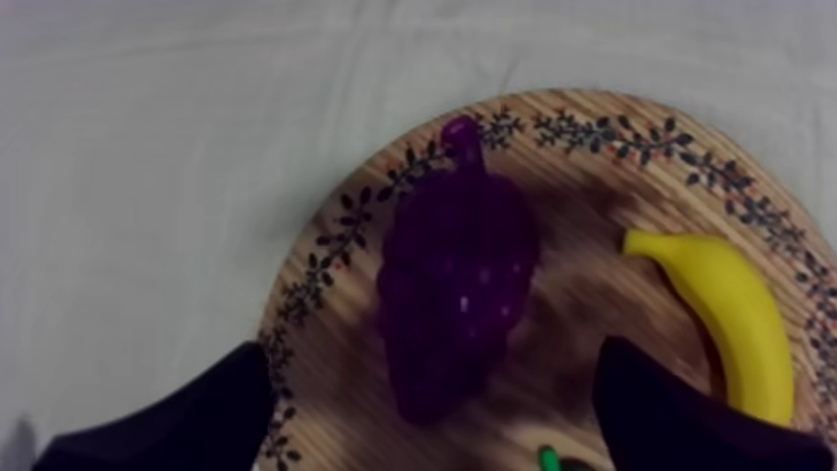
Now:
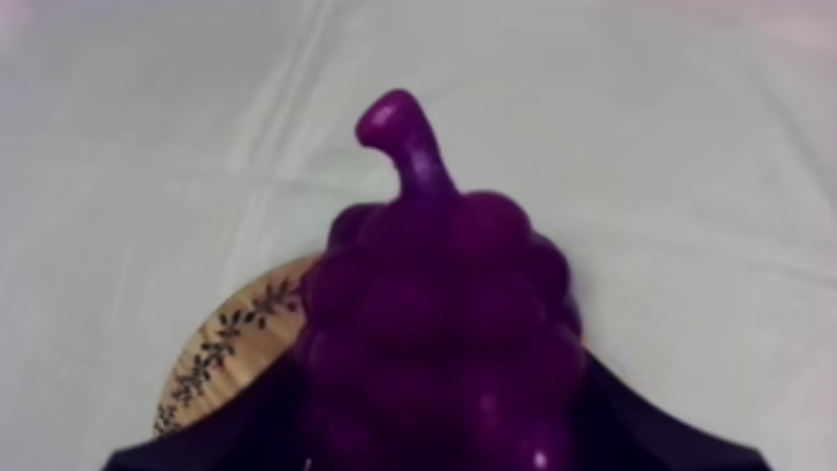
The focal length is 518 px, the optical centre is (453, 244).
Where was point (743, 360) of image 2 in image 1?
out of view
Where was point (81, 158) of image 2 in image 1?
[122, 43]
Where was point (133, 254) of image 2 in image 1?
[204, 139]
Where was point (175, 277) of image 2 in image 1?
[268, 159]
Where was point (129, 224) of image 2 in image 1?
[195, 105]
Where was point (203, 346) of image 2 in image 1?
[321, 242]
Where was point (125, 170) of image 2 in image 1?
[183, 43]
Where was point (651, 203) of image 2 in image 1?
out of view
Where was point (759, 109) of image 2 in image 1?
out of view
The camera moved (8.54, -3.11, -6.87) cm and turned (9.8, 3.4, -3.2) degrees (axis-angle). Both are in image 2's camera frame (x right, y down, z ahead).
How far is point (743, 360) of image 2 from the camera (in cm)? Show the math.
Match in image 1: out of view, so can't triangulate
Depth ≈ 28.6 cm
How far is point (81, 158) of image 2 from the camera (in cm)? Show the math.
Match in image 1: (122, 43)
Lens distortion: too large to triangulate
Depth ≈ 37.4 cm
